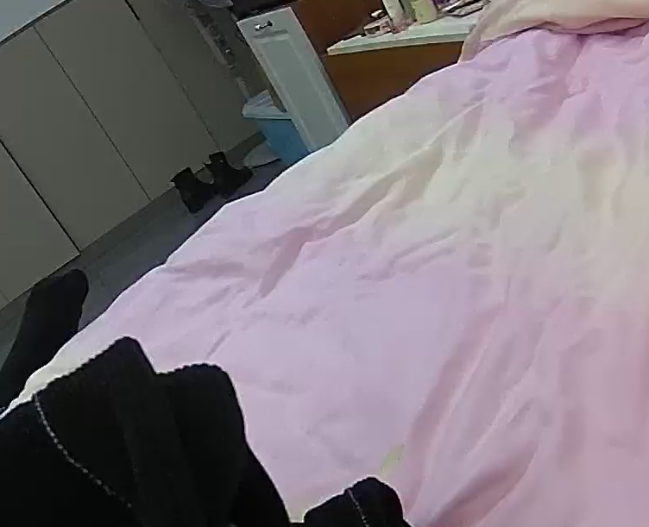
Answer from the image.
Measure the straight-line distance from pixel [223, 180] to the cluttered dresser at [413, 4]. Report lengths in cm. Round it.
~163 centimeters

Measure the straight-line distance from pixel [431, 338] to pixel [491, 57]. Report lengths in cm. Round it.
~52 centimeters

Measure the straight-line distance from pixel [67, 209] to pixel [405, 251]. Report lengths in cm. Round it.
~278 centimeters

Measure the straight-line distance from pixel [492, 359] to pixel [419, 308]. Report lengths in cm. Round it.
~9 centimeters

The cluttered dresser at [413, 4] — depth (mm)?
~1490 millimeters

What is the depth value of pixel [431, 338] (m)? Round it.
~0.46 meters

